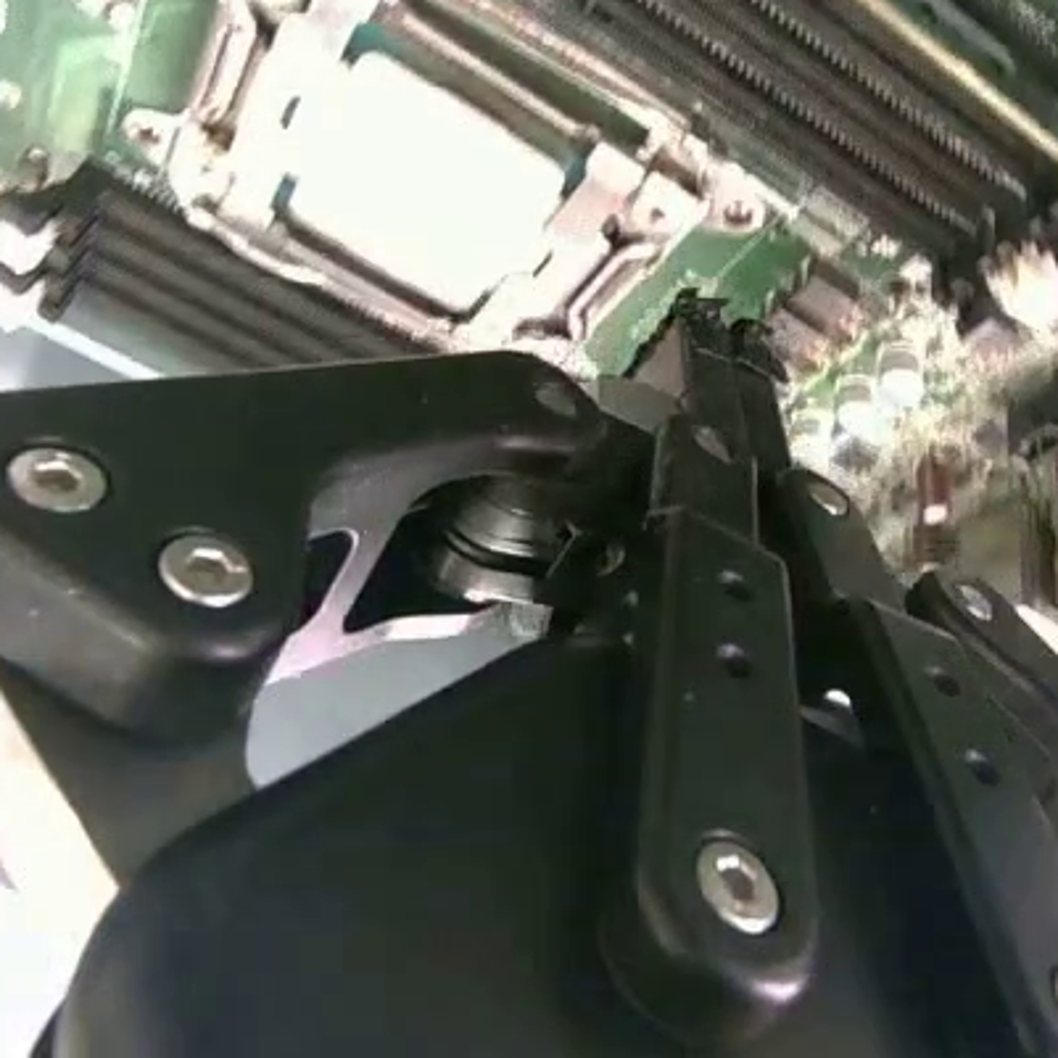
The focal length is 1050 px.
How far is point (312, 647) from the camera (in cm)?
9.2
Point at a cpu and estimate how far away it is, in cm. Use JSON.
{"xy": [418, 172], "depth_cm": 17.8}
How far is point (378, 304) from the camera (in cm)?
21.3
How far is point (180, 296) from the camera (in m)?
0.224
